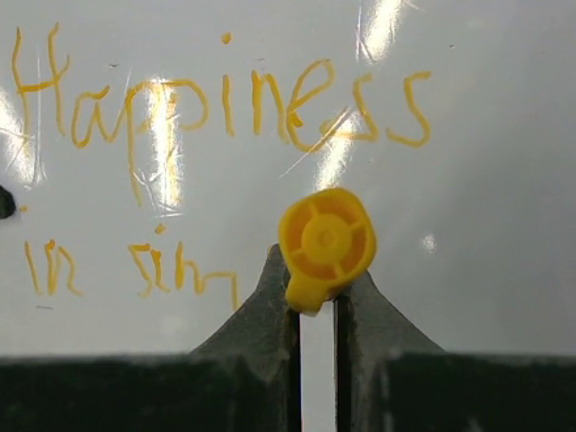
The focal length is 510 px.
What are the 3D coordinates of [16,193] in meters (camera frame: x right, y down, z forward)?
(-0.140, -0.012, 0.274)

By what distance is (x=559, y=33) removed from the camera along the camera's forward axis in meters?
0.166

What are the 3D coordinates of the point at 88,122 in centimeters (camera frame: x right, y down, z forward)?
(-9.5, -4.5, 25.0)

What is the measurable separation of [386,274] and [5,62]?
8.15 inches

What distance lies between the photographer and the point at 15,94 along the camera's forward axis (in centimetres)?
25.7

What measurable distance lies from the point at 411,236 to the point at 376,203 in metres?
0.020

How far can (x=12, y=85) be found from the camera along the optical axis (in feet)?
0.840

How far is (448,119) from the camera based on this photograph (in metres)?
0.189

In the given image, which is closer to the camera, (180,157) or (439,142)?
(439,142)

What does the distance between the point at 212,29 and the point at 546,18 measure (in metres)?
0.131

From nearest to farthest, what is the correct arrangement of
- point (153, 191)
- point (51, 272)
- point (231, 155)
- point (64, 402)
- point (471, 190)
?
point (64, 402) < point (471, 190) < point (231, 155) < point (153, 191) < point (51, 272)

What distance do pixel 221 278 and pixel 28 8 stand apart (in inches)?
6.05

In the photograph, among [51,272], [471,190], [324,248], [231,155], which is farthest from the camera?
[51,272]

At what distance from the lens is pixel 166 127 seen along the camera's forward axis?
238 millimetres

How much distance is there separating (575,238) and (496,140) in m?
0.046

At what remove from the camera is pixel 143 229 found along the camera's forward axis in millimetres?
257

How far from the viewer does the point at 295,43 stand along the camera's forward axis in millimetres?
205

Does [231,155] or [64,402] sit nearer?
[64,402]

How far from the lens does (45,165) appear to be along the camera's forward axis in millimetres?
264

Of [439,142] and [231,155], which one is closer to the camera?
[439,142]

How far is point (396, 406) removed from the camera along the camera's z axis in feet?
0.142

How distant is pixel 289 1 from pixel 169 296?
151 millimetres

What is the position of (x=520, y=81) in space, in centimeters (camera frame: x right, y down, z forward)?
(8.3, -4.8, 17.5)
